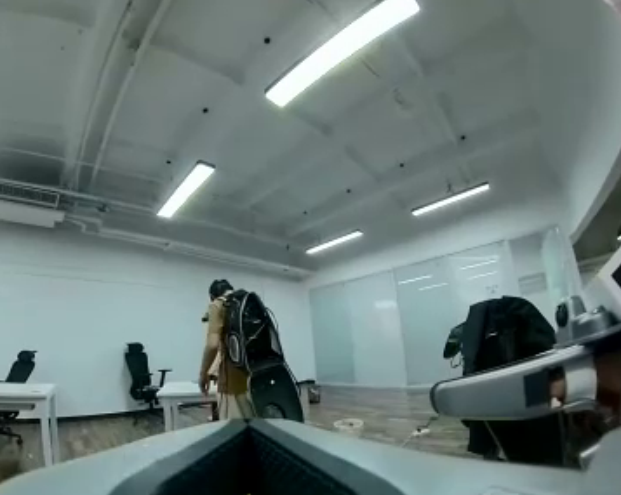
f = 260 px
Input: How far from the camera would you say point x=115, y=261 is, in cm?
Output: Roughly 321 cm from the viewpoint.
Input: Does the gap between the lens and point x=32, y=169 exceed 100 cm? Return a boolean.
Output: True
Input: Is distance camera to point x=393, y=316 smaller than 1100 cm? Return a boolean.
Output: True
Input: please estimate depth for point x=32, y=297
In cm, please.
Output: Roughly 212 cm.
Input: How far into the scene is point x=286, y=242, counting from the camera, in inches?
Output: The depth is 216 in.
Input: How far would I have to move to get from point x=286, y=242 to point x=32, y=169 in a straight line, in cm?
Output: ~457 cm
